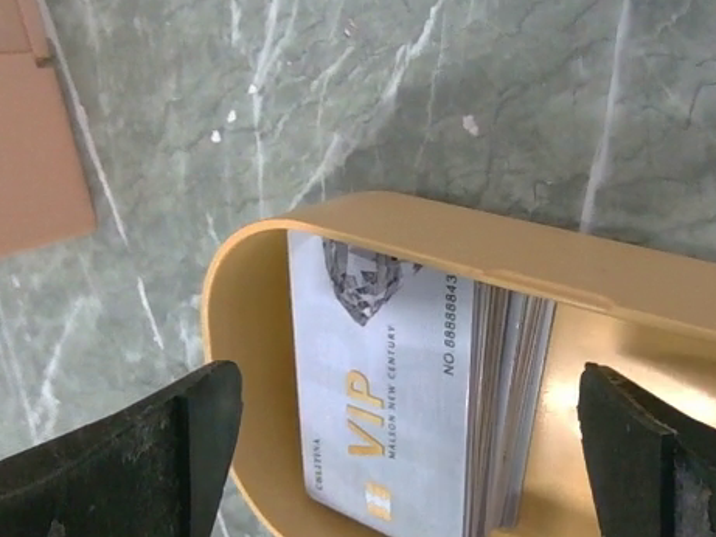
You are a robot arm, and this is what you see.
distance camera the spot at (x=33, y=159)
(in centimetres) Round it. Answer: 26 cm
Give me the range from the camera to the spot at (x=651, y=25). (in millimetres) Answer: 134 mm
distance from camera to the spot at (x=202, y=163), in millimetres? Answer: 233 mm
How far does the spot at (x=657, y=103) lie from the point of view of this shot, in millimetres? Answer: 138 mm
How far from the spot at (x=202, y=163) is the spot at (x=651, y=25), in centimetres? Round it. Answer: 15 cm
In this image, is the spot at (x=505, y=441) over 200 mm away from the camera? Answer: nope
